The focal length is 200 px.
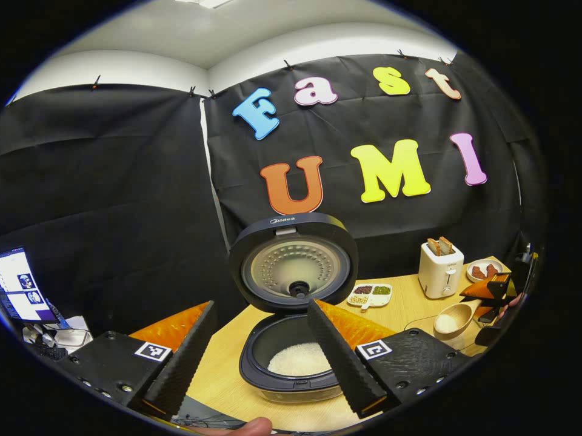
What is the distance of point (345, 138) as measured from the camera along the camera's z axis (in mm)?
787

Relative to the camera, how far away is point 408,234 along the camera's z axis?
2.344ft

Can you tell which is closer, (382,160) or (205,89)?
(382,160)

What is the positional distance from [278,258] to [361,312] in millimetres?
384

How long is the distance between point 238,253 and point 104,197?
2.268 feet

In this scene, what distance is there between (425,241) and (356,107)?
74.8 centimetres

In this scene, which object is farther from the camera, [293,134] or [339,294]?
[293,134]

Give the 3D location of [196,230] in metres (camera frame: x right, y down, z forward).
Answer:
(-0.473, 0.072, 0.890)

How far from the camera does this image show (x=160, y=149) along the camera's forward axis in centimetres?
71.8

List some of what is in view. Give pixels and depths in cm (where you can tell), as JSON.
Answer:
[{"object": "light wooden spoon", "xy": [453, 318]}, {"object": "pale wooden desk", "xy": [407, 300], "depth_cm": 47.1}]

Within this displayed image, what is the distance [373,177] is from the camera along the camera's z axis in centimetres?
76.2

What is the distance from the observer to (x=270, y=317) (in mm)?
352

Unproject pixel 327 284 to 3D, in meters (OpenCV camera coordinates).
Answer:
(0.071, 0.138, 0.336)

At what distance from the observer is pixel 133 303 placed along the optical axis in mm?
538

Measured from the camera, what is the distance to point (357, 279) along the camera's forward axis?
0.80 meters

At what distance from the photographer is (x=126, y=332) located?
0.46 meters

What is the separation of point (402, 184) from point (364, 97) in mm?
503
